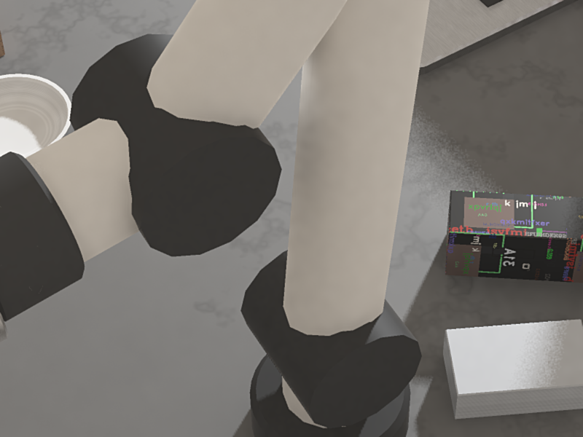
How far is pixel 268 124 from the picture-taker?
1195 millimetres

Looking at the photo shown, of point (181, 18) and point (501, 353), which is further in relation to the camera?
point (181, 18)

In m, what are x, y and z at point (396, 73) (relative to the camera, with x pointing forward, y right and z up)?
(0.770, 0.050, 0.070)

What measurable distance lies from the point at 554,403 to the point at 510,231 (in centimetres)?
12.0

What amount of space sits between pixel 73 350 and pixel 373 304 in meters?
0.252

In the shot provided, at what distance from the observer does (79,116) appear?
79.4 centimetres

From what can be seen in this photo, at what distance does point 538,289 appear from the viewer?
1087mm

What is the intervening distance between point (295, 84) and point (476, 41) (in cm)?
14.3

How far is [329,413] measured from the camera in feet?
3.051

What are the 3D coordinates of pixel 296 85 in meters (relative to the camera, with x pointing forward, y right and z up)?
(1.221, 0.004, 0.101)

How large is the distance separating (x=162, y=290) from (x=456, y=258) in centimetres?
20.0

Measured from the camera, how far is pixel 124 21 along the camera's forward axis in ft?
4.174

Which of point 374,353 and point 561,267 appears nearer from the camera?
point 374,353

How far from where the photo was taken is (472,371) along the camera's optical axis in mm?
1011

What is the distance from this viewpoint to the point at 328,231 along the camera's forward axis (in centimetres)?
84.8

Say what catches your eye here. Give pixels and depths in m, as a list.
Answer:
- block (514, 368): 1.011 m

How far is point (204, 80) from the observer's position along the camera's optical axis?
0.743m

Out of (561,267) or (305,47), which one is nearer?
(305,47)
